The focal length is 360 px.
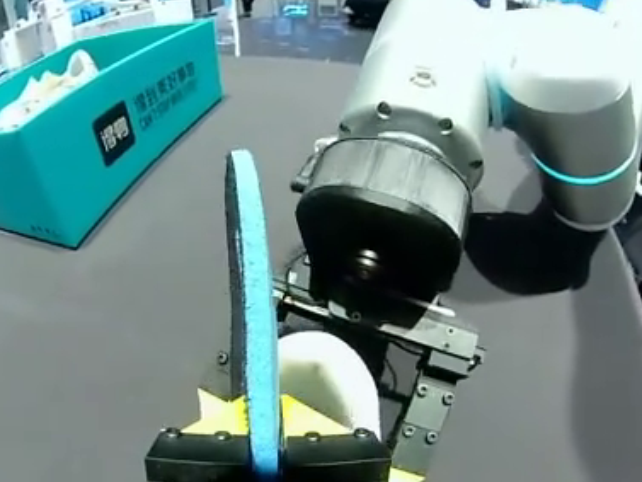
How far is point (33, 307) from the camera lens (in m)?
0.246

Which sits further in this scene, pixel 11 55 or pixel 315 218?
pixel 11 55

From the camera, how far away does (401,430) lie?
14.7 cm

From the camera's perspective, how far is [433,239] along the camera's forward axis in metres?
0.117

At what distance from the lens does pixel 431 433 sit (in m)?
0.144

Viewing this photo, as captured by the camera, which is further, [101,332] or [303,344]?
[101,332]

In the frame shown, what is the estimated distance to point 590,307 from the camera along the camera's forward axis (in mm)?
280

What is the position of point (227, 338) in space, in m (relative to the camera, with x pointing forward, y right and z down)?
(0.247, -0.067, 0.070)

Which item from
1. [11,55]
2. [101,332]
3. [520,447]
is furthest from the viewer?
[11,55]

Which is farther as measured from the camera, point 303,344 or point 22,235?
point 22,235

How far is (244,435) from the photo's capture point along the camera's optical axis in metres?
0.082

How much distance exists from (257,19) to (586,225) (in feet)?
18.202

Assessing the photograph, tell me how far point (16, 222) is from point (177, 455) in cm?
38.1

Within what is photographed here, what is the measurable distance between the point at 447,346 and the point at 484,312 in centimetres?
14.2

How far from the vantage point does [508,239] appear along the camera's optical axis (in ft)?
1.116

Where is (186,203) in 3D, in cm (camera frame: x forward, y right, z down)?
(35.3, -13.8, -4.0)

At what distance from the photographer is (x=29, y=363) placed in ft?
0.680

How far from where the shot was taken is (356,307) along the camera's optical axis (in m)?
0.167

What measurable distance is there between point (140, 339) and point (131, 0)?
18.389ft

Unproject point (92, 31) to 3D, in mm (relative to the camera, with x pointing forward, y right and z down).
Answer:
(3511, -2931, -2905)

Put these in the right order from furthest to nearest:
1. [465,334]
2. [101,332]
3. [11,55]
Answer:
[11,55] > [101,332] > [465,334]

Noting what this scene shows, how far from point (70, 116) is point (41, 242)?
147 mm

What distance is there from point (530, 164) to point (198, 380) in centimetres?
50.6
